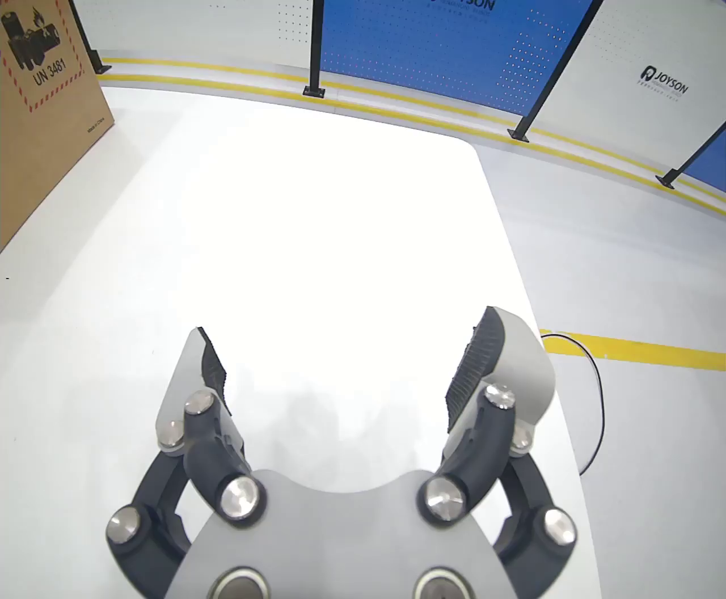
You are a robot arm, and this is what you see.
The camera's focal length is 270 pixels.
Input: Tell me if the point at (141, 39) is nearer to the camera than 1 m. (Y/N)
Output: N
Input: Quick check: how far is the point at (116, 67) from the point at (508, 63)? Give it in meters. Reply in plain English.
Output: Straight-line distance, the point at (116, 67) to the point at (508, 63): 2.43 m.
Input: Let me check the distance from the point at (141, 39) to the point at (447, 50). Give it in meters. Answer in a sentence.
Output: The point at (141, 39) and the point at (447, 50) are 1.99 m apart.
Input: From the viewpoint of this shot, is the point at (568, 82) under 4 m away? (Y/N)
Output: Y
Input: Straight-line distance, the point at (411, 34) to the point at (568, 82)? Give it in meters. Answer in a sentence.
Output: The distance from the point at (411, 34) to the point at (568, 82) is 1.10 m.
Input: Give me the range from the camera to the point at (508, 63). Give it in meters. Answer in a sentence.
Output: From the viewpoint of this photo, the point at (508, 63) is 1.61 m away.
